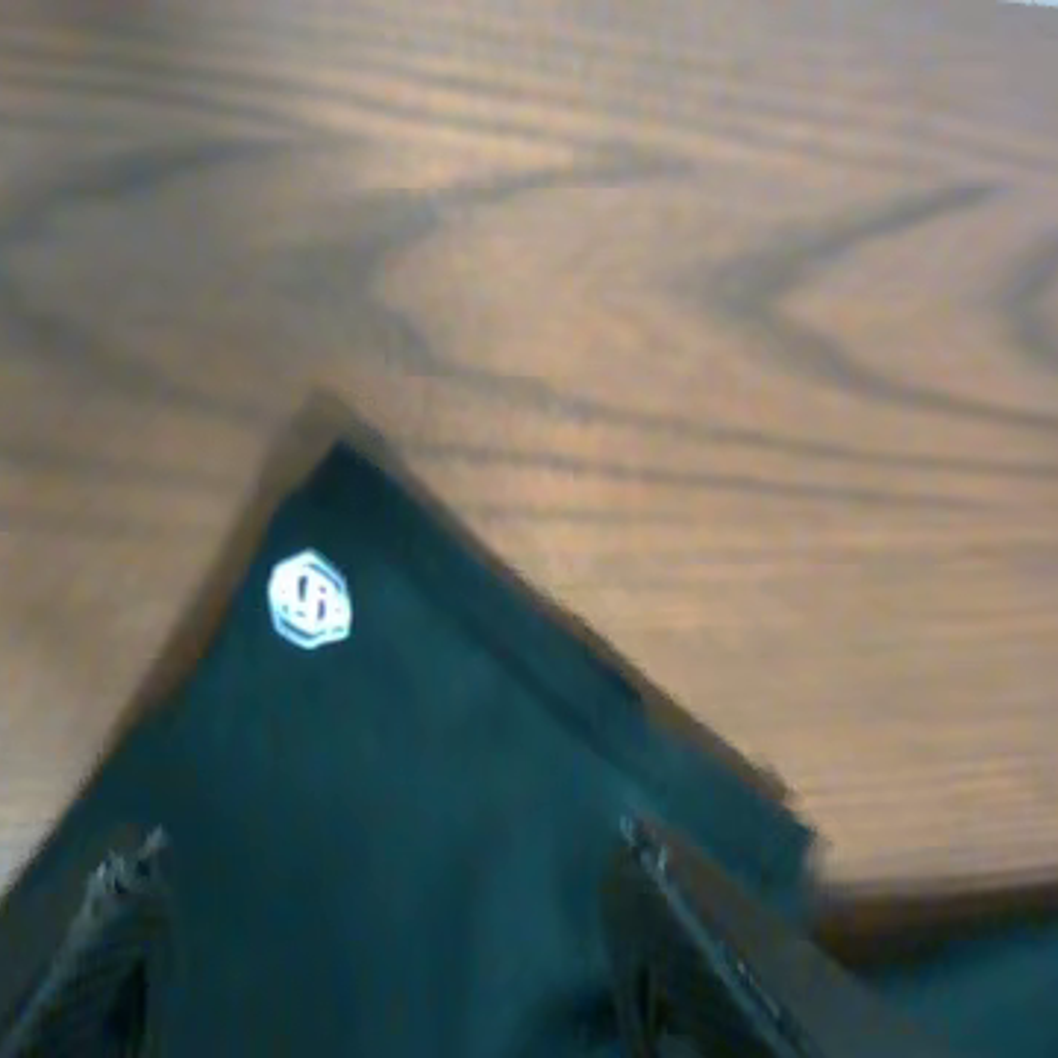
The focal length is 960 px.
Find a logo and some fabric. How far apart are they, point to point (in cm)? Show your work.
Logo: at (310, 603), depth ≈ 20.5 cm
Fabric: at (380, 777), depth ≈ 20.3 cm
Difference in the image plane ≈ 4.0 cm
Depth difference = 20.5 - 20.3 = 0.2 cm
Total distance = √(difference in the image plane² + depth difference²) = √(4.0² + 0.2²) = 4.0 cm
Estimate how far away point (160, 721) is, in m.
0.201
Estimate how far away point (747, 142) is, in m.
0.262
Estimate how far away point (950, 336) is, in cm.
26.9
